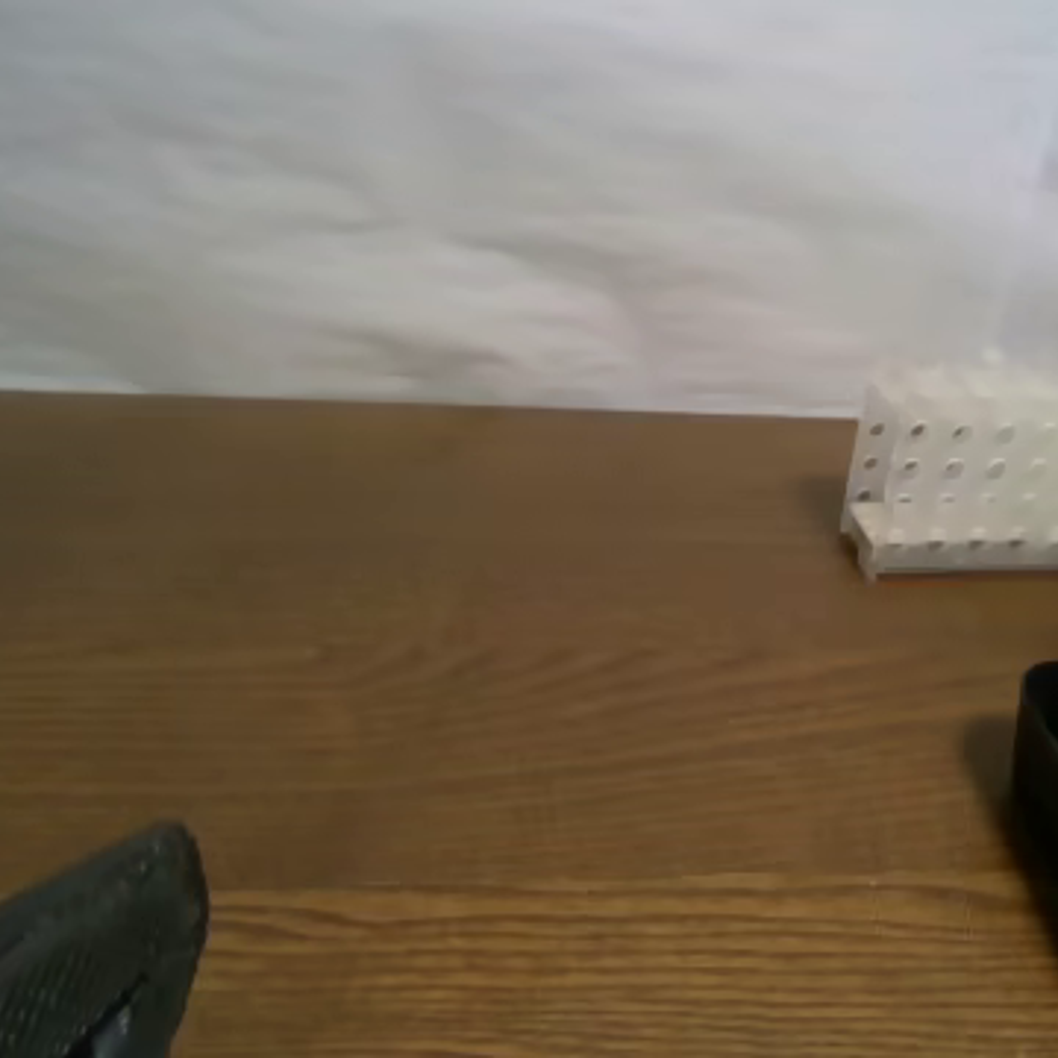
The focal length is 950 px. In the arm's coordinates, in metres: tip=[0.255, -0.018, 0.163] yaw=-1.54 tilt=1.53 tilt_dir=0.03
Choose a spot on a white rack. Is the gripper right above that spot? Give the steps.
White rack: pixel (1033, 468)
Where the gripper would land: below the image
Offset right in the image ≈ 0.177 m
Offset up in the image ≈ 0.356 m
Image right, in the arm's axes = (cos(yaw), sin(yaw)) = (cos(-1.54), sin(-1.54)) = (0.031, -1.000)
Image up, in the arm's axes = (-sin(yaw), cos(yaw)) = (1.000, 0.031)
Move = offset right · image right + offset up · image up = 0.177 · (0.031, -1.000) + 0.356 · (1.000, 0.031) = (0.361, -0.166) m
New position = tip + move = (0.255, -0.018) + (0.361, -0.166) = (0.616, -0.184) m
Distance to move = √(0.361² + (-0.166)²) = 0.397 m
Lined up (within 0.02 m)? 0.397 ≥ 0.02, so no
